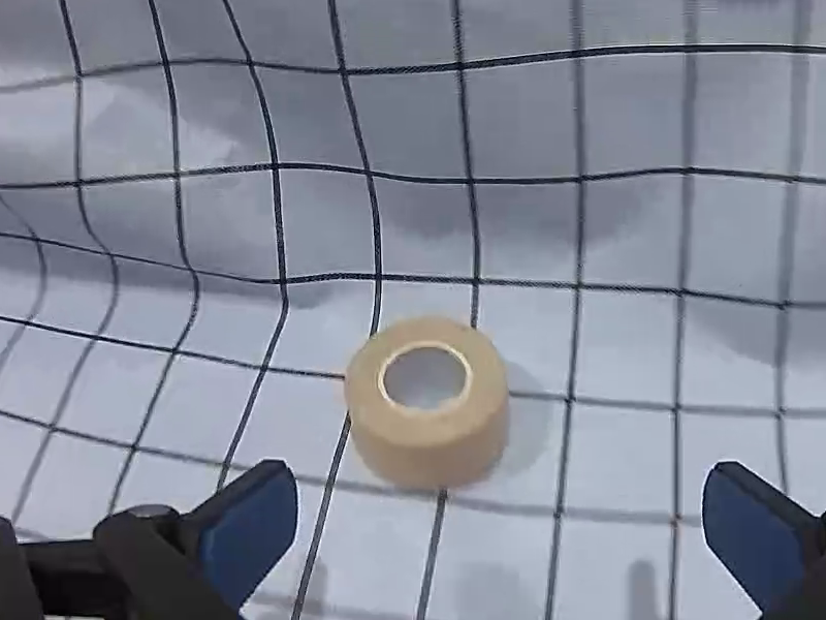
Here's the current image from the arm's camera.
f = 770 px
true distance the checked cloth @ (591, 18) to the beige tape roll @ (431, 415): 111 mm
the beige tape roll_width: 44 mm
